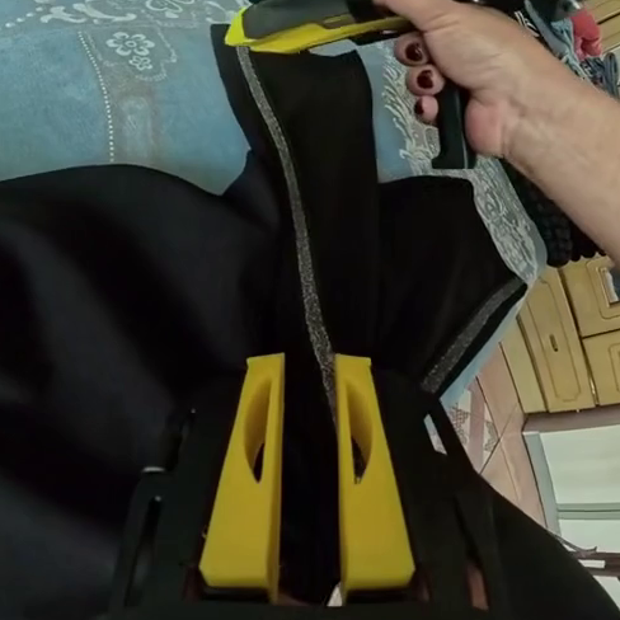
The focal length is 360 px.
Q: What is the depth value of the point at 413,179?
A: 36.7 cm or so.
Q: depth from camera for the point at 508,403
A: It's about 154.8 cm away.
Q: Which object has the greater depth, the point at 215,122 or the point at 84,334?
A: The point at 215,122, it's more distant.
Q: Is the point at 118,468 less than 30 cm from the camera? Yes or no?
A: Yes.
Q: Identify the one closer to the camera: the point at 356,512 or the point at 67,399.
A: The nearer one is the point at 356,512.
